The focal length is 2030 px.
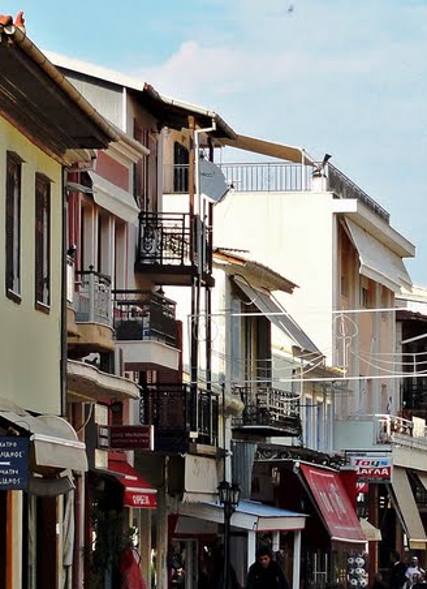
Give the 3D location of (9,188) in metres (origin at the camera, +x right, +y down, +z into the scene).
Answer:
(-2.73, -1.42, 27.38)

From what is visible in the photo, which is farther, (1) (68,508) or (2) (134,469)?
(2) (134,469)

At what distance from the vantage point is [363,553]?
6863cm

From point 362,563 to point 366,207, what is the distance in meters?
17.7

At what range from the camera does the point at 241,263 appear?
5080cm

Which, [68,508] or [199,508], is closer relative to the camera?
[68,508]

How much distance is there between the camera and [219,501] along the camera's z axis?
4647 centimetres

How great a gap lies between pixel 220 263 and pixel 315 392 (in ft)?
54.6

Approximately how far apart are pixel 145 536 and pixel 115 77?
9.40 m

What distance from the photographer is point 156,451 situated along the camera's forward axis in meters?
40.0

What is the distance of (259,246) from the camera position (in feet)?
231

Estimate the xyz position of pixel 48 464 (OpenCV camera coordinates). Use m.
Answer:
(-1.96, 2.02, 24.14)

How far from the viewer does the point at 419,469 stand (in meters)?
76.5

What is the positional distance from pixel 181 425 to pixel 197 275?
323cm

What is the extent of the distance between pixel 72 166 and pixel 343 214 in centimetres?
4006

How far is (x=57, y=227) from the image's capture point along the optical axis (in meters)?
30.7

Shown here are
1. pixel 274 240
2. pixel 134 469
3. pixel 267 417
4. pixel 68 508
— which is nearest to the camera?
pixel 68 508

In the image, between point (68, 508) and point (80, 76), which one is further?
point (80, 76)

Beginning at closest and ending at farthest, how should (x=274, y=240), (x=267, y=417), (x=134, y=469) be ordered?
(x=134, y=469)
(x=267, y=417)
(x=274, y=240)

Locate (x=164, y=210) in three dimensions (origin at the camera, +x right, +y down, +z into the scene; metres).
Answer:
(-1.16, -2.00, 48.44)

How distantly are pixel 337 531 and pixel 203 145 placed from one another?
50.9 feet

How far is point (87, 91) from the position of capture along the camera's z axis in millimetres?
41987

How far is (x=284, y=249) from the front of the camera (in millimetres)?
70344
